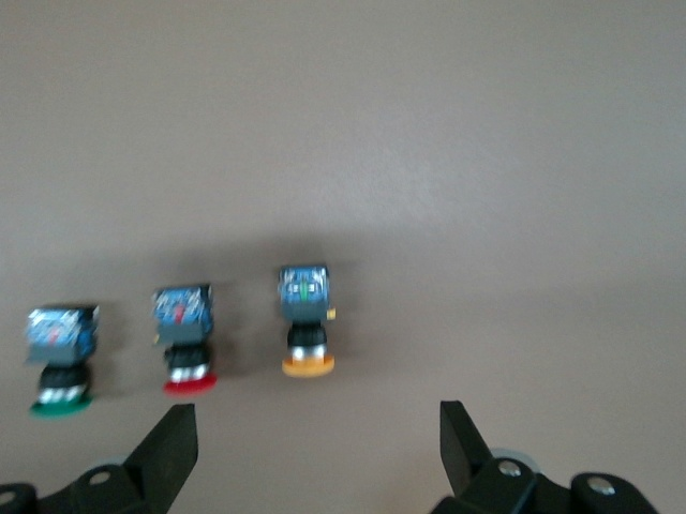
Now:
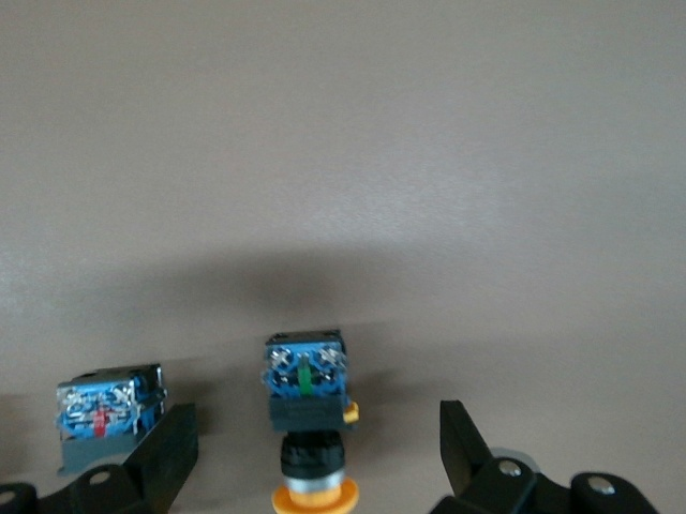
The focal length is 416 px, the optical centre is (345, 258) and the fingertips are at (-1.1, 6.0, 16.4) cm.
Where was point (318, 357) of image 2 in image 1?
[312, 277]
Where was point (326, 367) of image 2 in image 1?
[316, 284]
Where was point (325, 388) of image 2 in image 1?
[315, 296]
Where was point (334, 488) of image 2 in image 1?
[320, 356]
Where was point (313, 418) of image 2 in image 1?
[308, 313]
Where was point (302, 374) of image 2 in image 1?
[302, 288]
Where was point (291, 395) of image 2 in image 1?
[294, 300]
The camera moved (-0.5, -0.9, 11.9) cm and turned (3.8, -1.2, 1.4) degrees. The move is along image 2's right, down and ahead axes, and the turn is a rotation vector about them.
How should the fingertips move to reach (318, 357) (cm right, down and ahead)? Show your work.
In image 1: (312, 277)
Lens distortion: small
Corrected for the turn = (312, 277) rotated by (-3.8, 1.2, -1.4) degrees = (321, 305)
Shift in y = 305 - 357 = -52 px
Pixels from centre = 305 - 258 = 47 px
Depth = (focal length × move down - pixels from centre × move ahead) / shift = (416 × (-0.9) - 47 × 11.9) / (-52) = (-374.4 - 559.3) / (-52) = -933.7 / (-52) = 18.0 cm
Right of the camera = (x - centre x) × depth / focal length = (318 - 345) × 18.0 / 416 = -1.2 cm
Down from the camera = (y - centre y) × depth / focal length = (357 - 258) × 18.0 / 416 = 4.3 cm
From the fingertips = (right, down, depth) - fingertips = (-1.2, 4.3, 18.0) - (-1.1, 6.0, 16.4) = (-0.1, -1.7, 1.6) cm
Between the fingers? no
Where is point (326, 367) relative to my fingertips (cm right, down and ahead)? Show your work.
In image 1: (316, 284)
Lens distortion: small
Corrected for the turn = (316, 284) rotated by (-3.8, 1.2, -1.4) degrees = (326, 312)
Shift in y = 312 - 367 = -55 px
Pixels from centre = 312 - 258 = 54 px
Depth = (focal length × move down - pixels from centre × move ahead) / shift = (416 × (-0.9) - 54 × 11.9) / (-55) = (-374.4 - 642.6) / (-55) = -1017 / (-55) = 18.5 cm
Right of the camera = (x - centre x) × depth / focal length = (326 - 345) × 18.5 / 416 = -0.8 cm
Down from the camera = (y - centre y) × depth / focal length = (367 - 258) × 18.5 / 416 = 4.8 cm
From the fingertips = (right, down, depth) - fingertips = (-0.8, 4.8, 18.5) - (-1.1, 6.0, 16.4) = (0.3, -1.2, 2.1) cm
Between the fingers? no
